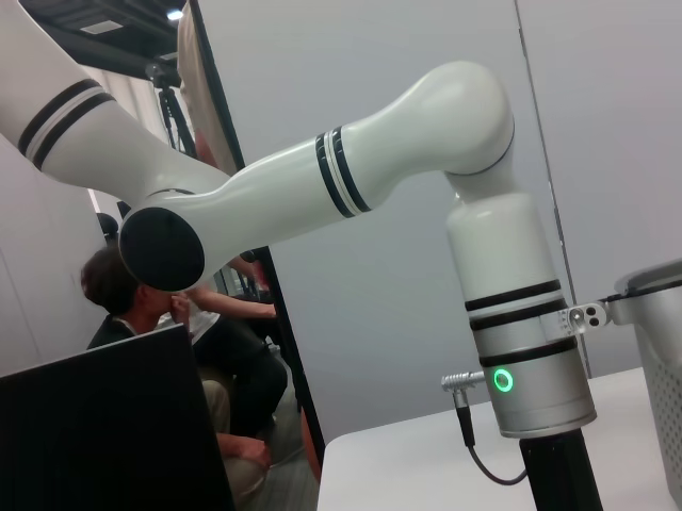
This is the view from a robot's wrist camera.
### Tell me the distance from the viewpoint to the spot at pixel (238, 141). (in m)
I'd estimate 0.966 m.

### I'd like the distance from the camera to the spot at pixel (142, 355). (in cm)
Estimated at 70.9 cm.

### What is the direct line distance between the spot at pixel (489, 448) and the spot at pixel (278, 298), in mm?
422 mm or so.

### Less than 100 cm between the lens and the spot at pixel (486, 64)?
Yep.

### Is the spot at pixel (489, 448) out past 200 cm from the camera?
Nope.

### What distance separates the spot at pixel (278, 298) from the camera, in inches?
I'd estimate 39.7 in.

